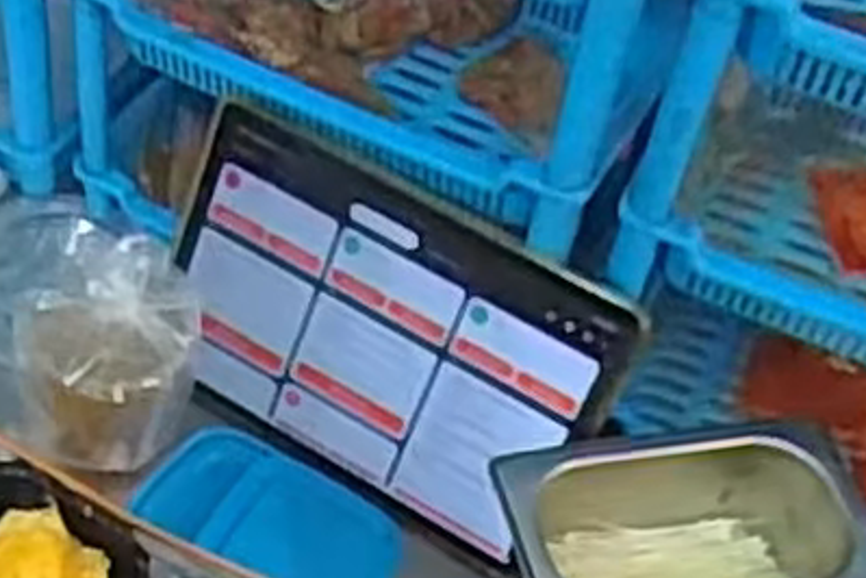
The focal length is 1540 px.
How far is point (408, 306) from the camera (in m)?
0.804
